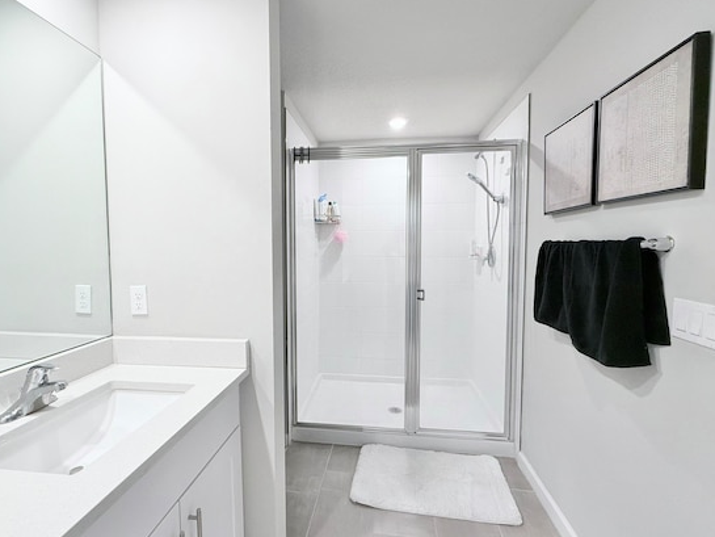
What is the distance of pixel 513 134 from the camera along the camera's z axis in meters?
2.46

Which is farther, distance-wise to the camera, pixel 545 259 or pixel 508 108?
pixel 508 108

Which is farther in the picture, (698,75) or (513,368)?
(513,368)

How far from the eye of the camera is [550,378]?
1.92 m

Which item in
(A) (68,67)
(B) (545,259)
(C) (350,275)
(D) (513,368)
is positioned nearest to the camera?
(A) (68,67)

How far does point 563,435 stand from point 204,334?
1.81 metres

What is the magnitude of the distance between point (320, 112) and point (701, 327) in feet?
8.31

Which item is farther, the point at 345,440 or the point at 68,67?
the point at 345,440

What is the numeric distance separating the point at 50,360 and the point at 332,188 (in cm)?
220

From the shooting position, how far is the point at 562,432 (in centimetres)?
180

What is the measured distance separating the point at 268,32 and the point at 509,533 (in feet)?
8.24

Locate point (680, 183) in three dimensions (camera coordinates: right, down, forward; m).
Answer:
(0.95, -0.25, 1.05)

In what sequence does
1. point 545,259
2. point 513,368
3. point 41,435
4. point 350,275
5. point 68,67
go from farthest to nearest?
point 350,275 → point 513,368 → point 545,259 → point 68,67 → point 41,435

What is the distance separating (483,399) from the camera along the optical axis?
2798 millimetres

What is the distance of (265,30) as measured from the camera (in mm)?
1258

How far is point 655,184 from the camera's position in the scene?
1.15 m

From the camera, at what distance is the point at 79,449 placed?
42.2 inches

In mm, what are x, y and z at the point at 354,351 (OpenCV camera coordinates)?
(-34, 747, 3103)

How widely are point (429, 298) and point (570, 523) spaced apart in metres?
1.52

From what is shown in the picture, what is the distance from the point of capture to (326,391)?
9.85 ft

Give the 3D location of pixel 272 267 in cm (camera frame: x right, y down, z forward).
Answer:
(-34, -1, 132)

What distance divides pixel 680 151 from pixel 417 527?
6.30ft

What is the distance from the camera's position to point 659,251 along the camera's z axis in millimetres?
1153
